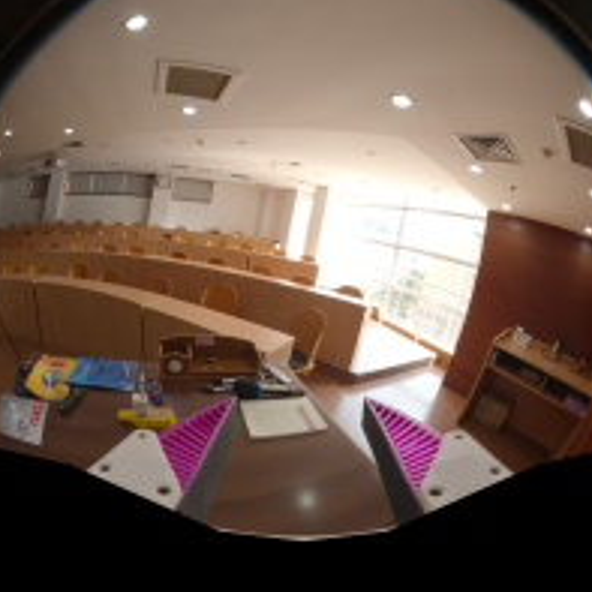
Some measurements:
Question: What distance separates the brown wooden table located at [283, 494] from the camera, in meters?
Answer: It's roughly 0.50 meters from the lens.

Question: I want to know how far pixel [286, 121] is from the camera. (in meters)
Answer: Roughly 1.81 meters from the viewpoint.

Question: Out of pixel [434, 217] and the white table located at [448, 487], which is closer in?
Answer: I'd need a view that shows the white table, and this one doesn't.

